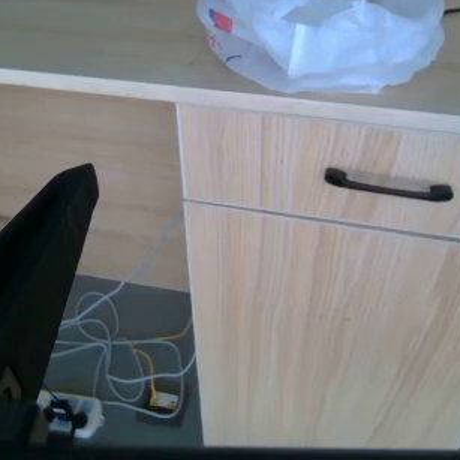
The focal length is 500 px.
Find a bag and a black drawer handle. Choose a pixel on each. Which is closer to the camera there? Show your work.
Bag: pixel (343, 35), depth ≈ 36.4 cm
Black drawer handle: pixel (439, 192), depth ≈ 44.9 cm
Comparison: 36.4 < 44.9
Closer: bag
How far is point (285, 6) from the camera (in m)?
0.374
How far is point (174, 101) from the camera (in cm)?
44.6
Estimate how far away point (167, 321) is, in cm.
123.9
